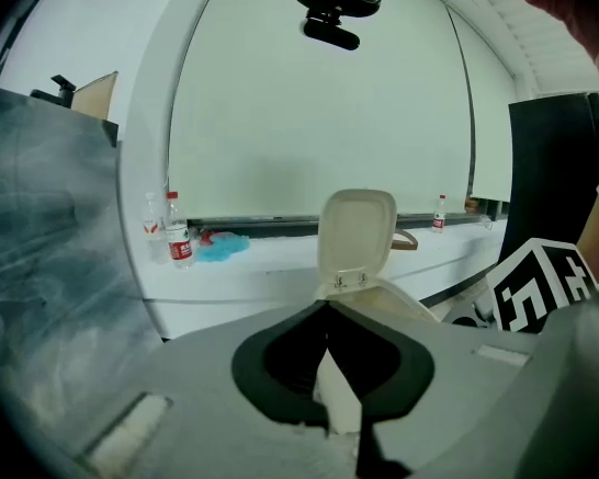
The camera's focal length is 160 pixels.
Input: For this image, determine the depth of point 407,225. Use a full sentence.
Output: The range from the camera to point 407,225 is 849 millimeters.
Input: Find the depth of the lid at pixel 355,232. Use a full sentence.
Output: The distance between the camera and the lid at pixel 355,232 comes out to 366 millimeters.
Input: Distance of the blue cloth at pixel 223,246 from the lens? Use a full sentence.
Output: The scene depth at the blue cloth at pixel 223,246 is 592 millimeters.
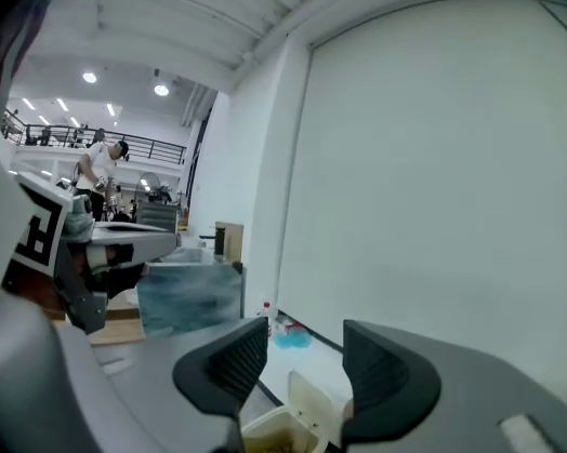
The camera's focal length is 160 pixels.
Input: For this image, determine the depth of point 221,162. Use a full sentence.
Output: The range from the camera to point 221,162 is 1502 millimeters.
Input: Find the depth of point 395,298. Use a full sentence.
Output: The distance between the camera and point 395,298 comes out to 467 millimeters.
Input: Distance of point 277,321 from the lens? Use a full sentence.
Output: The scene depth at point 277,321 is 936 millimeters.
